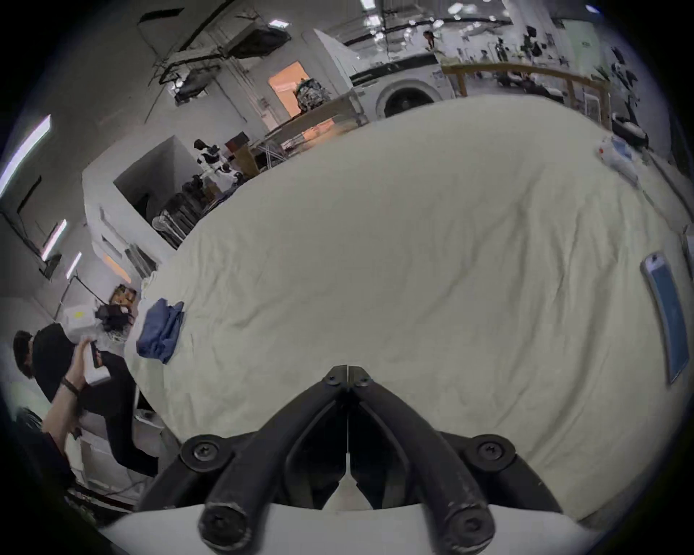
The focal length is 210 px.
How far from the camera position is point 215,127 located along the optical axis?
3808 mm

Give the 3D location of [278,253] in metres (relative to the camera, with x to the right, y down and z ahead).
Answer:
(-0.123, -0.043, 0.353)

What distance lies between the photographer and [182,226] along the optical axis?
3.735 m

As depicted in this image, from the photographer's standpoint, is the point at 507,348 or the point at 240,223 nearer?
the point at 507,348

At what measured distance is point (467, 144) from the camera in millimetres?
320

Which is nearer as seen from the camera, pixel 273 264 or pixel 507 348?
pixel 507 348

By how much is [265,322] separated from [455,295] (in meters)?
0.234

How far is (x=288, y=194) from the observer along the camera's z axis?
0.534 m

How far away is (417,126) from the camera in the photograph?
0.496m

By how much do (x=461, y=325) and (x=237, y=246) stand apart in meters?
0.502

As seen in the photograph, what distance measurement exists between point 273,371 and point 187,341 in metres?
0.284

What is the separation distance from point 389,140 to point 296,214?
349 mm

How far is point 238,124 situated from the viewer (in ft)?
14.374

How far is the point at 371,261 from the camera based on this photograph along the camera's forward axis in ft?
0.804

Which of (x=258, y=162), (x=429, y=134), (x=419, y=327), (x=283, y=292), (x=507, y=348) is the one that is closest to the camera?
(x=507, y=348)

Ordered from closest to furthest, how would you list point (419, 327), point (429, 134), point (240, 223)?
1. point (419, 327)
2. point (429, 134)
3. point (240, 223)

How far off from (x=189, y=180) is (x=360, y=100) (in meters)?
5.299

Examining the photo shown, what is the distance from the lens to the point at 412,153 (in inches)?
14.98

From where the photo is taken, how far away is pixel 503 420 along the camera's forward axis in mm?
95

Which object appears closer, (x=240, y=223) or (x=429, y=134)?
(x=429, y=134)

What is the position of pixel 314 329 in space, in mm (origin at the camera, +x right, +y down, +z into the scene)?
(-36, 57, 222)

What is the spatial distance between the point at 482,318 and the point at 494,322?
0.038 feet

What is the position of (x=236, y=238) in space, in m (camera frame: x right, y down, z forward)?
(-0.302, -0.107, 0.505)
